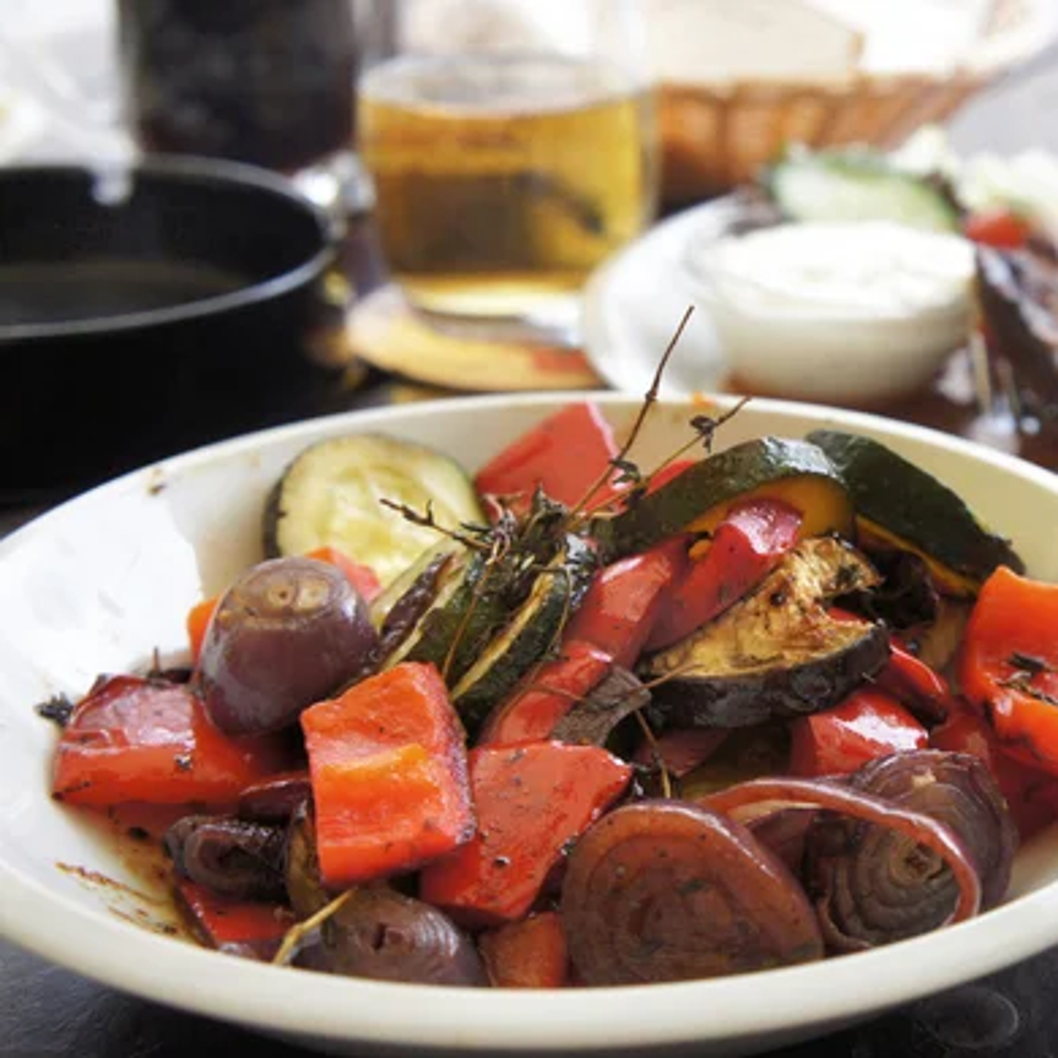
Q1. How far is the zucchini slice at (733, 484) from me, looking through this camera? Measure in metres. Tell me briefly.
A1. Looks like 0.531 m.

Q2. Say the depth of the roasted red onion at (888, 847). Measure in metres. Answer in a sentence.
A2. I'd say 0.478 m.

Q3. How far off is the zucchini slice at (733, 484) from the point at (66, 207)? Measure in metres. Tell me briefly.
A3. Straight line: 0.392 m.

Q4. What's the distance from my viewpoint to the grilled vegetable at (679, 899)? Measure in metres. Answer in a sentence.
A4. The depth is 0.470 m.

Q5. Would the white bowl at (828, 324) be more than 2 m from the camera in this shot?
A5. no

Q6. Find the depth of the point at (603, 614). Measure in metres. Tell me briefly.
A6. Around 0.525 m.

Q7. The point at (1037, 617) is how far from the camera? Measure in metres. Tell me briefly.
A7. Looks like 0.553 m.

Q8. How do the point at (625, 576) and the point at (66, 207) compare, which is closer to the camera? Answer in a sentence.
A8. It looks like the point at (625, 576) is nearer.

